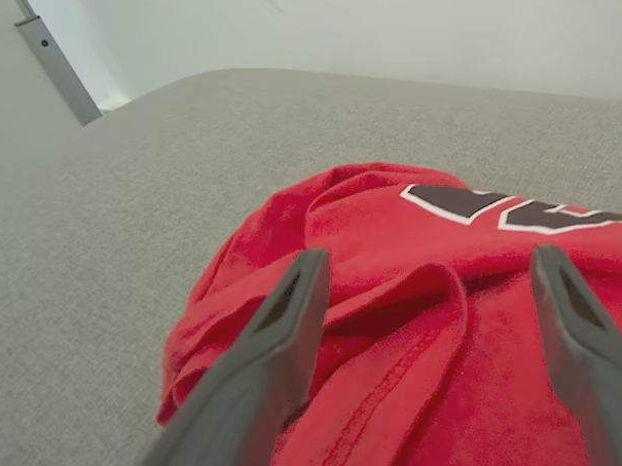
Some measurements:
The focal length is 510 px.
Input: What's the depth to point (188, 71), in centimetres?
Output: 94.4 cm
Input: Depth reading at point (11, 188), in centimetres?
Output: 46.2 cm
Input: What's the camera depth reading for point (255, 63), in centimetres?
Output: 80.6 cm
